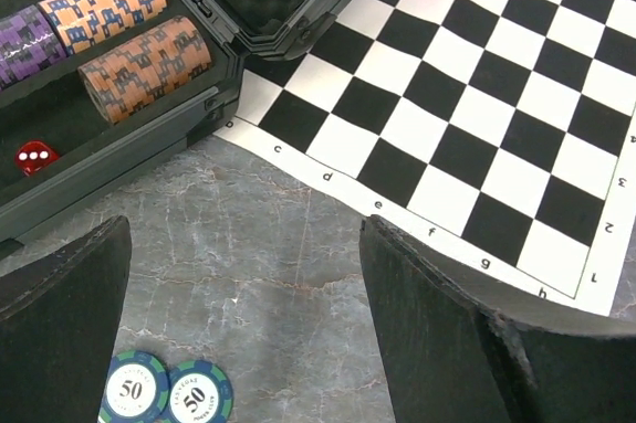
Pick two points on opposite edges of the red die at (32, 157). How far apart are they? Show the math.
Physical span ≈ 1.8 cm
Edges: (19, 166), (48, 147)
Span in pixels = √((48 − 19)² + (166 − 147)²) = 35 px
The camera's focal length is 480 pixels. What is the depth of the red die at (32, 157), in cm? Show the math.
Distance from the camera = focal length × physical span ÷ span in pixels = 480 × 1.8 ÷ 35 = 24.7 cm
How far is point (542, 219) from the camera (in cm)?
30.5
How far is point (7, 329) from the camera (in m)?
0.073
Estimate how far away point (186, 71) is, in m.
0.271
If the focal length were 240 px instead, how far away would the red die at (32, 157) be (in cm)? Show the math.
Distance from the camera = focal length × physical span ÷ span in pixels = 240 × 1.8 ÷ 35 = 12.3 cm
